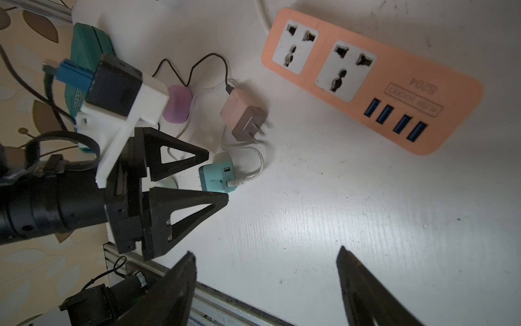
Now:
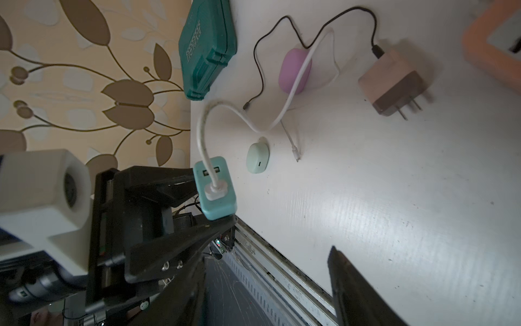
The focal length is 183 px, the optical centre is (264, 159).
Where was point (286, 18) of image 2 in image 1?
[166, 61]
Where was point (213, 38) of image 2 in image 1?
hidden
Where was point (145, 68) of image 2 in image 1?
[21, 129]
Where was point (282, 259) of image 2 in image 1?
[213, 294]
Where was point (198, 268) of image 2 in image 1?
on the gripper
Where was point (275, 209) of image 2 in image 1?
[195, 242]
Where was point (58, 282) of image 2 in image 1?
moved
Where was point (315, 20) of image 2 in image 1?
[186, 61]
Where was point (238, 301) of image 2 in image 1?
out of view
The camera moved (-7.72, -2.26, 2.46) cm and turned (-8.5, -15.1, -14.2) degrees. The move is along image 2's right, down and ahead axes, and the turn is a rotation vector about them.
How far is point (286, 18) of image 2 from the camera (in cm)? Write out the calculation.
In image 1: (166, 61)
Lens distortion: small, but non-square pixels can throw off triangulation
Depth ≈ 29.8 cm
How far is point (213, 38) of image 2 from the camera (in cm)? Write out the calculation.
In image 1: hidden, so can't triangulate
Depth ≈ 38.7 cm
